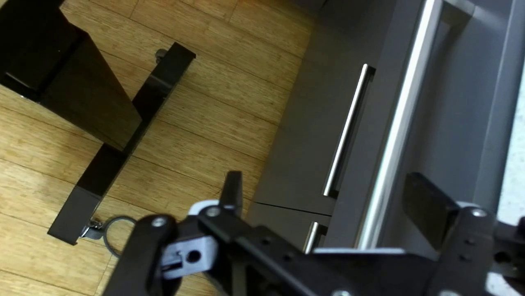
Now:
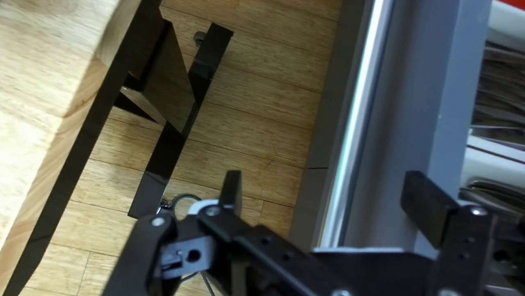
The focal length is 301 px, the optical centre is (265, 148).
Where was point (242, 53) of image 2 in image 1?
[205, 76]
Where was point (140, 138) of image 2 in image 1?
[82, 150]
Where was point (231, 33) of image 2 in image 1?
[193, 54]
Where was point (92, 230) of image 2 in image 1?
[7, 245]
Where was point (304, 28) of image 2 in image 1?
[270, 60]
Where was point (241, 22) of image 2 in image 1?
[208, 46]
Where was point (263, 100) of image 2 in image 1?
[220, 126]
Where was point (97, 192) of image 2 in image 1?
[21, 203]
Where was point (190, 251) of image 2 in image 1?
on the gripper
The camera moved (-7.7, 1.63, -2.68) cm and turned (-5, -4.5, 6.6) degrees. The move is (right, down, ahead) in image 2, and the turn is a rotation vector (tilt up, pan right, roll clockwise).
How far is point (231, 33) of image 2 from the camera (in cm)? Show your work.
In image 1: (193, 54)
Lens distortion: small
Without the rotation = (193, 54) rotated by (5, 4.5, -6.6) degrees = (204, 34)
Disparity in x = 204 - 231 = -27 px
Pixels from centre = 204 - 265 = -61 px
Depth = (focal length · move right - pixels from centre · move ahead) / disparity = (301 · (-7.7) - (-61) · (-2.68)) / (-27) = (-2317.7 - 163.48) / (-27) = -2481.18 / (-27) = 91.9 cm
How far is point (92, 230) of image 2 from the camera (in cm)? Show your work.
In image 1: (7, 245)
Lens distortion: small
Without the rotation = (7, 245) rotated by (5, 4.5, -6.6) degrees = (61, 237)
Disparity in x = 61 - 92 = -31 px
Pixels from centre = 61 - 265 = -204 px
Depth = (focal length · move right - pixels from centre · move ahead) / disparity = (301 · (-7.7) - (-204) · (-2.68)) / (-31) = (-2317.7 - 546.72) / (-31) = -2864.42 / (-31) = 92.4 cm
